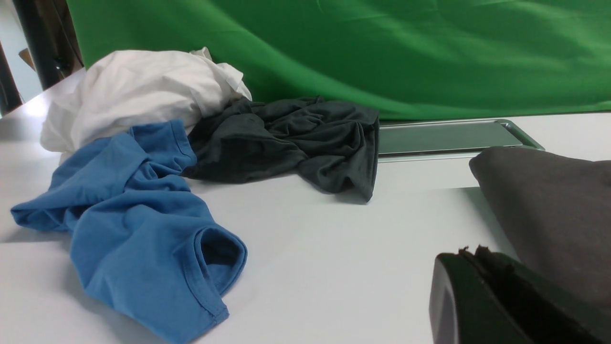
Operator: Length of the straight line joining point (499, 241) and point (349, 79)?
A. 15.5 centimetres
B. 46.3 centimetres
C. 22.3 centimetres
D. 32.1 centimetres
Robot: D
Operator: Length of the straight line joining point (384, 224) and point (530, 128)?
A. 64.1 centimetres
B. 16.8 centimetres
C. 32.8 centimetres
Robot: C
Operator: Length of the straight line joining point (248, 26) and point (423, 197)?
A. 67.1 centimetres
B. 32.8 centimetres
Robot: B
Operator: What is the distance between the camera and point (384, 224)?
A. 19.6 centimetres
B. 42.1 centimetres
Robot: B
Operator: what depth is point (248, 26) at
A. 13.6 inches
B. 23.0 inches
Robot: B
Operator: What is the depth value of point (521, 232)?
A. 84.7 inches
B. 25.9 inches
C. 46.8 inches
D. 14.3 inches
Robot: D
